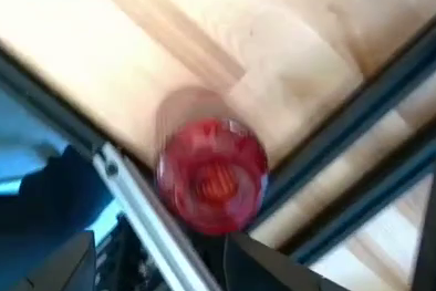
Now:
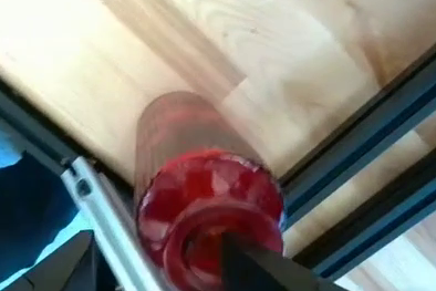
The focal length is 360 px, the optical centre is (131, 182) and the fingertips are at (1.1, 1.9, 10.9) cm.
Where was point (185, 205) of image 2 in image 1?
[191, 157]
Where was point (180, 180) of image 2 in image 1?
[188, 137]
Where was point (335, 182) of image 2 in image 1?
[326, 158]
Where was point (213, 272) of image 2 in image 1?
[212, 204]
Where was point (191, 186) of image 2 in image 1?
[196, 144]
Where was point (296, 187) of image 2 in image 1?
[293, 166]
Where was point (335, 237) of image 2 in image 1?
[332, 210]
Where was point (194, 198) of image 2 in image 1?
[197, 149]
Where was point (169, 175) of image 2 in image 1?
[180, 134]
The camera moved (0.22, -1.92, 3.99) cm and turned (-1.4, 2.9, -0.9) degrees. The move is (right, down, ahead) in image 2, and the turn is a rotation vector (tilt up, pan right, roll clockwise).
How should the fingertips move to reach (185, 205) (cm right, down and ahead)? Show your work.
Match in image 1: (191, 157)
Lens distortion: small
Without the rotation = (191, 157) rotated by (1.4, -2.9, 0.9) degrees = (173, 149)
Disparity in y = 149 − 205 = -56 px
Pixels from centre = 149 − 182 = -33 px
Depth = (focal length × move down − pixels from centre × move ahead) ÷ disparity = (360 × (-1.92) − (-33) × 3.99) ÷ (-56) = (-691.2 − (-131.67)) ÷ (-56) = -559.53 ÷ (-56) = 10.0 cm
Right of the camera = (x − centre x) × depth ÷ focal length = (185 − 131) × 10.0 ÷ 360 = 1.5 cm
Down from the camera = (y − centre y) × depth ÷ focal length = (205 − 182) × 10.0 ÷ 360 = 0.6 cm
From the fingertips = (right, down, depth) − fingertips = (1.5, 0.6, 10.0) − (1.1, 1.9, 10.9) = (0.4, -1.3, -0.9) cm
Between the fingers? maybe
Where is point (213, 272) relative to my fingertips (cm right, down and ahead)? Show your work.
Match in image 1: (212, 204)
Lens distortion: small
Without the rotation = (212, 204) rotated by (1.4, -2.9, 0.9) degrees = (193, 196)
Disparity in y = 196 − 272 = -76 px
Pixels from centre = 196 − 182 = 14 px
Depth = (focal length × move down − pixels from centre × move ahead) ÷ disparity = (360 × (-1.92) − 14 × 3.99) ÷ (-76) = (-691.2 − 55.86) ÷ (-76) = -747.06 ÷ (-76) = 9.8 cm
Right of the camera = (x − centre x) × depth ÷ focal length = (213 − 131) × 9.8 ÷ 360 = 2.2 cm
Down from the camera = (y − centre y) × depth ÷ focal length = (272 − 182) × 9.8 ÷ 360 = 2.5 cm
From the fingertips = (right, down, depth) − fingertips = (2.2, 2.5, 9.8) − (1.1, 1.9, 10.9) = (1.1, 0.6, -1.1) cm
Between the fingers? yes
